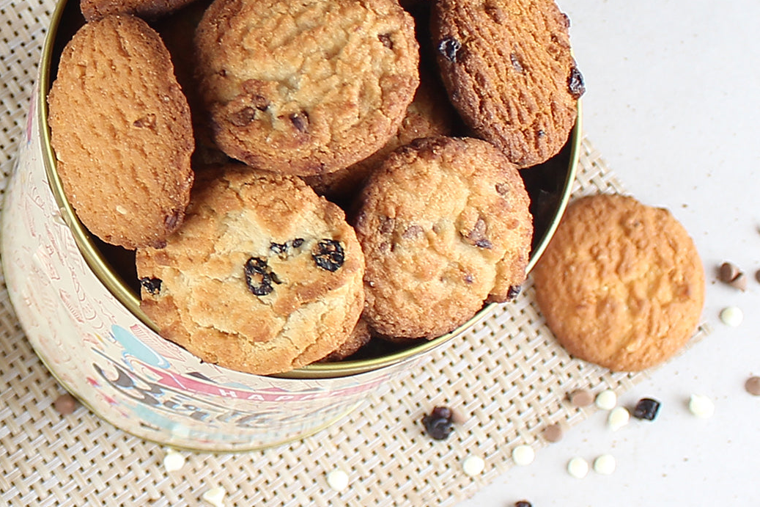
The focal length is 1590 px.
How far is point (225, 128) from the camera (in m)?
0.416
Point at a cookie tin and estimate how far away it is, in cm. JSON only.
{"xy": [124, 338], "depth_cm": 45.6}
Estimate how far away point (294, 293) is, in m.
0.426
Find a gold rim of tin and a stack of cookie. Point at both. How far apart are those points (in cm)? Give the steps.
Gold rim of tin: at (130, 295), depth ≈ 42.3 cm
Stack of cookie: at (310, 103), depth ≈ 42.2 cm
Difference across the image ≈ 7.0 cm
Depth difference = 42.3 − 42.2 = 0.1 cm
Total distance = √(difference across the image² + depth difference²) = √(7.0² + 0.1²) = 7.0 cm
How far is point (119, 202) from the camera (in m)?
0.415
